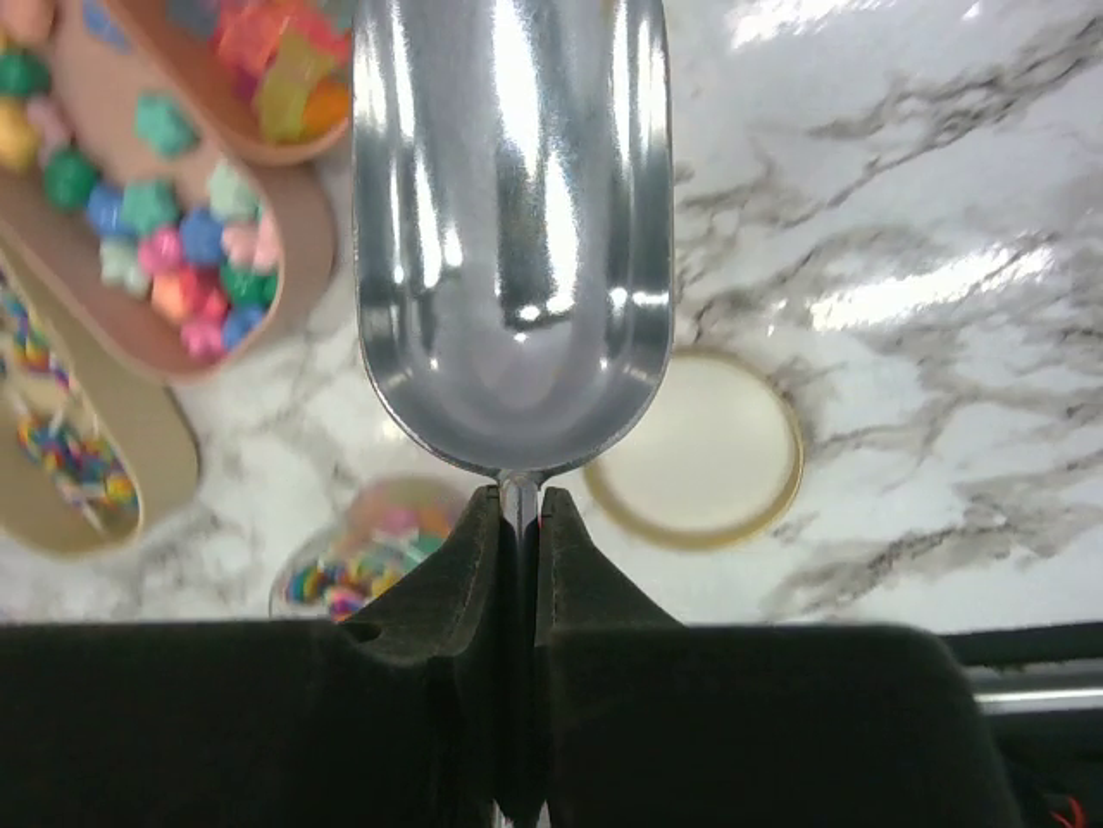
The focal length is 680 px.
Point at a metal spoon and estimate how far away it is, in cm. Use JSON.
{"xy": [510, 119], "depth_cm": 13.2}
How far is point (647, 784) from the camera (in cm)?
3.0
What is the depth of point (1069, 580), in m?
0.258
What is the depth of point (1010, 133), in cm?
20.7
